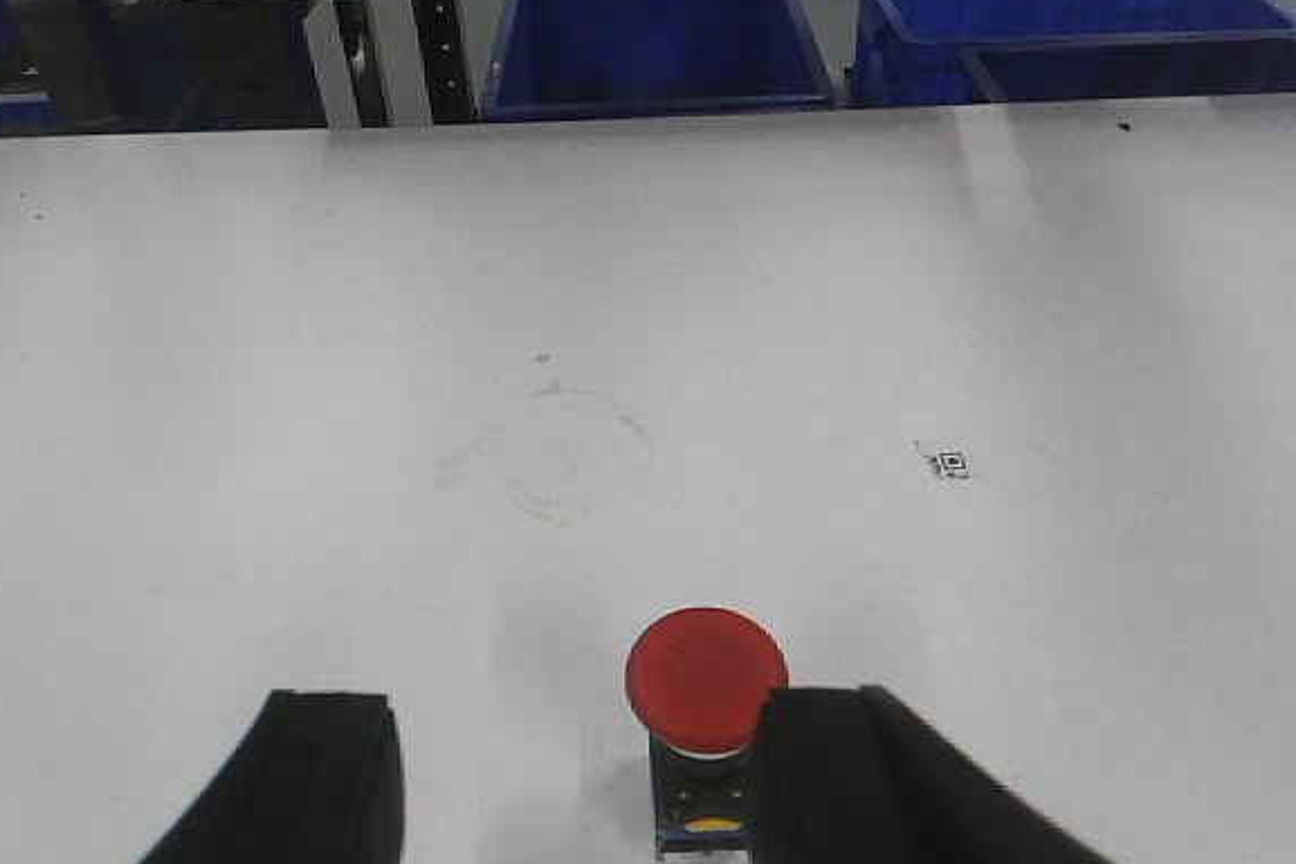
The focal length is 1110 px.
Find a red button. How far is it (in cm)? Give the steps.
Position in the image: (704, 667)
Opposite edges: (662, 741), (741, 615)
Apparent span = √((741 - 662)² + (741 - 615)²) = 149 px
Actual span ≈ 3.7 cm
Depth = focal length · actual span / apparent span = 1110 · 3.7 / 149 = 27.6 cm
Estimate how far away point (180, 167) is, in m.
0.528
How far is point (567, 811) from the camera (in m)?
0.321
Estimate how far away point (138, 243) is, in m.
0.490
